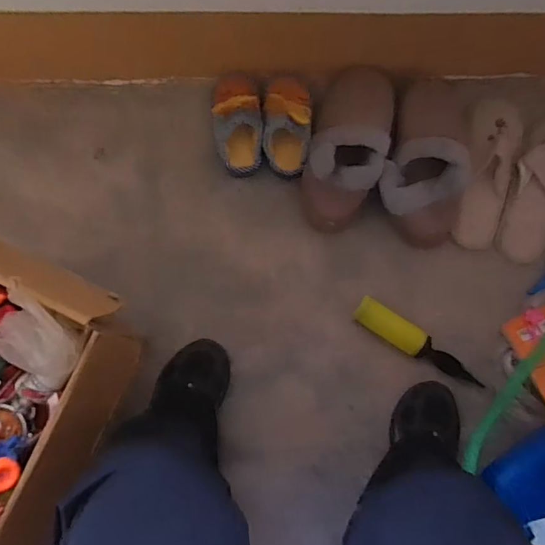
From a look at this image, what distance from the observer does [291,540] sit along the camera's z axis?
0.73 meters

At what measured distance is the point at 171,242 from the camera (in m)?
0.82

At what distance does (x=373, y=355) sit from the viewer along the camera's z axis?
2.484ft

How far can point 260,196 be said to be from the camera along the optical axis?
0.80 meters

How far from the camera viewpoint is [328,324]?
30.86 inches

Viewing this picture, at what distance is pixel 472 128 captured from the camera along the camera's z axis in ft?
2.60

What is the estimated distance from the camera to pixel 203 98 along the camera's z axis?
2.639ft

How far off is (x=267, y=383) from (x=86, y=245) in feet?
1.28

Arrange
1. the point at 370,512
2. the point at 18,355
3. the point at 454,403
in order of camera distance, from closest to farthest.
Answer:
the point at 370,512 → the point at 18,355 → the point at 454,403

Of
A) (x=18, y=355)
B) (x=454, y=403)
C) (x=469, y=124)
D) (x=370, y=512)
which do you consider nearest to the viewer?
(x=370, y=512)

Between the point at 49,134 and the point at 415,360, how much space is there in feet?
2.36

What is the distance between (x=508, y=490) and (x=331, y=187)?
1.710ft

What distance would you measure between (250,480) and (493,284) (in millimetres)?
514

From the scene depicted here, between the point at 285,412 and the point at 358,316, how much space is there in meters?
0.20

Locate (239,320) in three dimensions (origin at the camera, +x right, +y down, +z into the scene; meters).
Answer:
(-0.056, 0.082, 0.810)

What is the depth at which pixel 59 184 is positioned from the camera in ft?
2.72

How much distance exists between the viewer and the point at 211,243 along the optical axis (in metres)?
0.81

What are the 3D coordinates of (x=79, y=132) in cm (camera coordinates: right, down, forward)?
(-32.7, -23.6, 82.1)

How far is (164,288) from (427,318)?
45.9cm

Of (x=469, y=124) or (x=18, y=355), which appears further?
(x=469, y=124)

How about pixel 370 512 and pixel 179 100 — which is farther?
pixel 179 100

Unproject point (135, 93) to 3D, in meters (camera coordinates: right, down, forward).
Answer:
(-0.229, -0.299, 0.812)

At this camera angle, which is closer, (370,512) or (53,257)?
(370,512)
